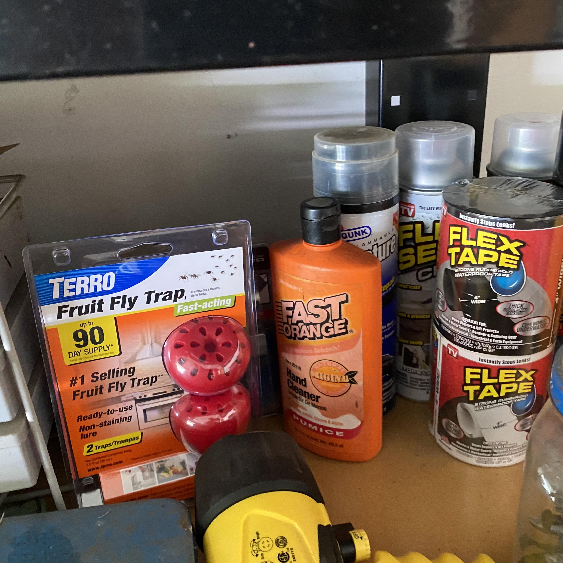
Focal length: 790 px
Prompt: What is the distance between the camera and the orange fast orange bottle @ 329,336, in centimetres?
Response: 59.3

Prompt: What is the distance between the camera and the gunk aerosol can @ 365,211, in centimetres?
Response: 60.7

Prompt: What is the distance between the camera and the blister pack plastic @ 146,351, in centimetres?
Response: 57.8

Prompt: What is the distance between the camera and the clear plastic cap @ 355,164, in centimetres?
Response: 60.1

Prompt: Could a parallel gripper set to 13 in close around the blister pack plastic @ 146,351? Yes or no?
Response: Yes

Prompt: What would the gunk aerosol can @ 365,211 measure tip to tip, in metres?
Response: 0.219

